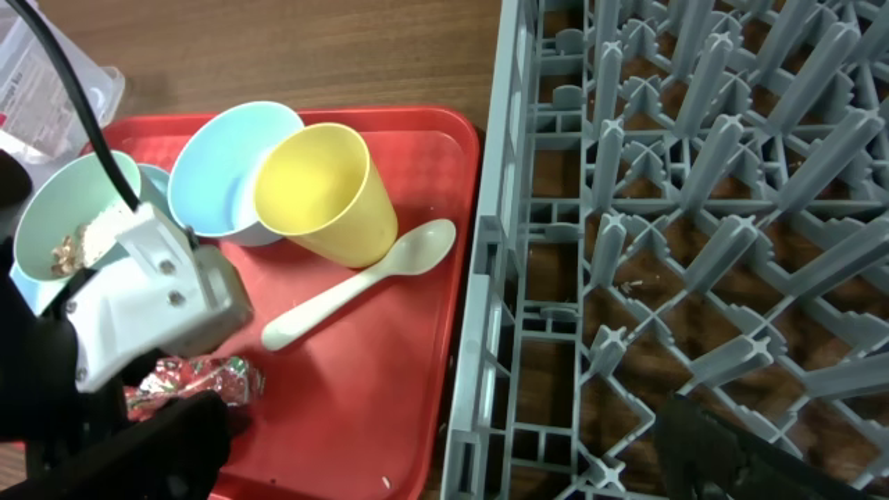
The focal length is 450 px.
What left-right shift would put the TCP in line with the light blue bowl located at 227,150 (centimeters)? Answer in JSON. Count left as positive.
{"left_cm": 18.0}

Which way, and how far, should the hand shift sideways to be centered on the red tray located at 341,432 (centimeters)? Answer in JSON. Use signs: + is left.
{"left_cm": 6.4}

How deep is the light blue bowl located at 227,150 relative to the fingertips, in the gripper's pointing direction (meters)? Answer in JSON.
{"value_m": 0.302}

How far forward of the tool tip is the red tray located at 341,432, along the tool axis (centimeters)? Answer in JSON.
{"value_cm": 14.1}

